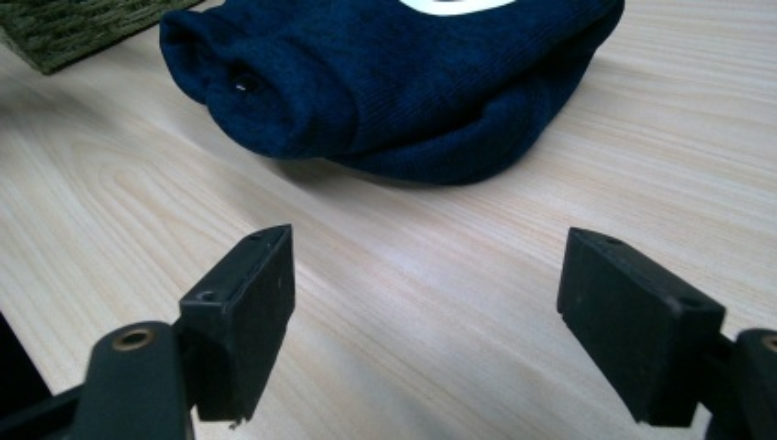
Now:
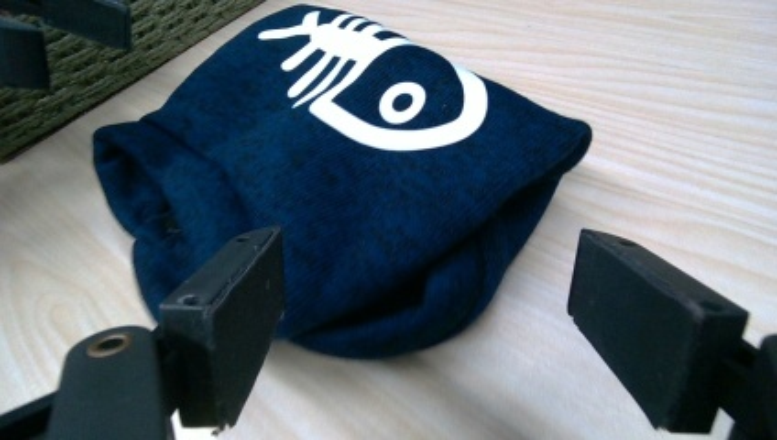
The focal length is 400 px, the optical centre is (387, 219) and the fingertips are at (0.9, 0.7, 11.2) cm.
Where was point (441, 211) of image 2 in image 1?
[500, 46]
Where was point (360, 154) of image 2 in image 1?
[419, 19]
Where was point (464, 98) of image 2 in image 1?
out of view
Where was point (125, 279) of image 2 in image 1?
[185, 150]
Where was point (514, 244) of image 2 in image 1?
[554, 102]
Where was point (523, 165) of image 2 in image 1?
[569, 12]
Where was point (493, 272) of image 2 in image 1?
[539, 116]
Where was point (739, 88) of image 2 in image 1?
[744, 5]
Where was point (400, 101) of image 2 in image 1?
out of view
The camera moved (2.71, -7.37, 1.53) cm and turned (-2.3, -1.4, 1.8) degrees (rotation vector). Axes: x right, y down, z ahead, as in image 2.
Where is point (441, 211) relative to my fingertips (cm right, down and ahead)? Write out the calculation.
Match in image 1: (500, 46)
Lens distortion: small
With the camera's turn undone = (500, 46) rotated by (2.3, 1.4, -1.8) degrees = (507, 22)
Parallax in y = 22 - 211 = -189 px
Pixels from centre = 22 - 219 = -197 px
Depth = (focal length * move down - pixels from centre * move ahead) / parallax = (400 * (-7.37) - (-197) * 1.53) / (-189) = (-2948 - (-301.41)) / (-189) = -2646.59 / (-189) = 14.0 cm
Right of the camera = (x - centre x) * depth / focal length = (441 - 387) * 14.0 / 400 = 1.9 cm
Down from the camera = (y - centre y) * depth / focal length = (211 - 219) * 14.0 / 400 = -0.3 cm
Offset = (right, down, depth) - fingertips = (1.9, -0.3, 14.0) - (0.9, 0.7, 11.2) = (1.0, -1.0, 2.8) cm
If I closed now, would that point be between the fingertips? no
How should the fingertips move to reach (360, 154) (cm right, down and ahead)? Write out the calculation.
Match in image 1: (419, 19)
Lens distortion: small
With the camera's turn undone = (419, 19) rotated by (2.3, 1.4, -1.8) degrees = (423, -3)
Parallax in y = -3 - 154 = -157 px
Pixels from centre = -3 - 219 = -222 px
Depth = (focal length * move down - pixels from centre * move ahead) / parallax = (400 * (-7.37) - (-222) * 1.53) / (-157) = (-2948 - (-339.66)) / (-157) = -2608.34 / (-157) = 16.6 cm
Right of the camera = (x - centre x) * depth / focal length = (360 - 387) * 16.6 / 400 = -1.1 cm
Down from the camera = (y - centre y) * depth / focal length = (154 - 219) * 16.6 / 400 = -2.7 cm
Offset = (right, down, depth) - fingertips = (-1.1, -2.7, 16.6) - (0.9, 0.7, 11.2) = (-2.0, -3.4, 5.4) cm
If I closed now, would that point be between the fingertips? no
